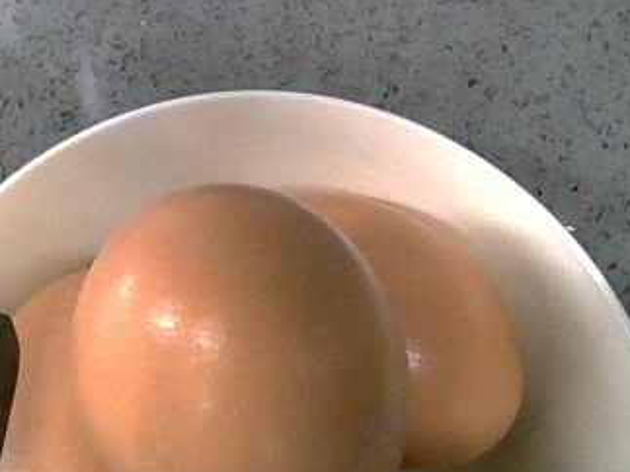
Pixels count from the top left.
quick q: the topmost egg at (240, 365) under 20 cm from the cam? If something is missing from the image, reply "N/A".
Answer:
Yes
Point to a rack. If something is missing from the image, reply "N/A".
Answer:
N/A
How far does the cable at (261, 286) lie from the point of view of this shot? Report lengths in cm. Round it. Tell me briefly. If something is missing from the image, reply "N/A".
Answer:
N/A
